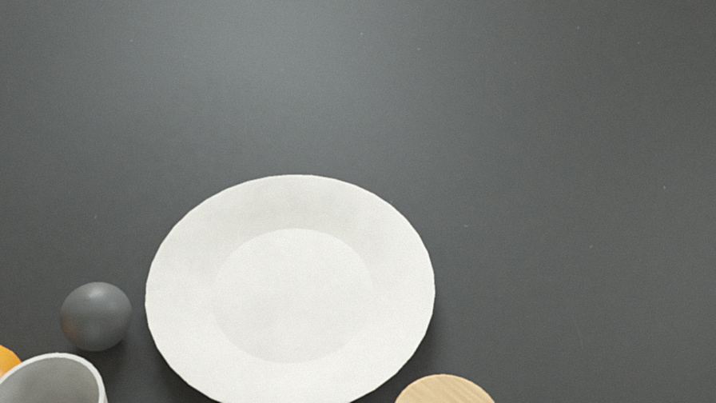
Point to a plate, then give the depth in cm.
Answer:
(290, 293), 61.5 cm

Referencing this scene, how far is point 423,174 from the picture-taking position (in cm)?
72.6

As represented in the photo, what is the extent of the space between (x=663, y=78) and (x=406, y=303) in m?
0.493

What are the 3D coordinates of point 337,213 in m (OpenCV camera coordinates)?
(-0.020, 0.012, 0.670)

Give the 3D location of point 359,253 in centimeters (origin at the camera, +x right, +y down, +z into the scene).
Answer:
(0.1, 4.9, 64.8)

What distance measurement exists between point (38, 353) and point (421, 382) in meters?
0.338

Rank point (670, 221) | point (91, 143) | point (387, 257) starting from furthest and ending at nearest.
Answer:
point (91, 143)
point (670, 221)
point (387, 257)

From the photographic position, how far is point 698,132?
78.8 cm

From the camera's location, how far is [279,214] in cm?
67.0

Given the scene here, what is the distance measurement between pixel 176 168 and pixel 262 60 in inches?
8.10

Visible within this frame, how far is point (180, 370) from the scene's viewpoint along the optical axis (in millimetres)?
539

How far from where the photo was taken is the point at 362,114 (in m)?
0.787

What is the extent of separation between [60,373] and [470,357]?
325mm

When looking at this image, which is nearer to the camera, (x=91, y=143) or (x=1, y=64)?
(x=91, y=143)

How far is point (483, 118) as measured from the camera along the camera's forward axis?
79.0 cm

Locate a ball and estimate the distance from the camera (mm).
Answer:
[96, 317], 538 mm

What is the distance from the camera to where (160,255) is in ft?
2.012

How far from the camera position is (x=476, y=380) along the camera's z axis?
0.569 metres
